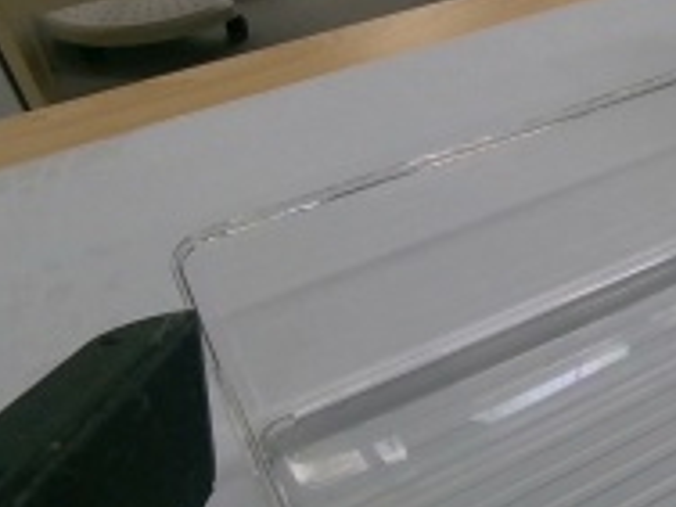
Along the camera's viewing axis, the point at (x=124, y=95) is 19.4 inches out.
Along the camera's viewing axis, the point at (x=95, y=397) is 3.1 inches out.
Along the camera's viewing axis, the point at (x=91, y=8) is 75.4 inches out.
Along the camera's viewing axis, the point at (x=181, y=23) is 73.4 inches out.
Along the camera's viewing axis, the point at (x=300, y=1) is 81.3 inches out.
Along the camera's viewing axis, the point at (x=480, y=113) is 15.0 inches out.
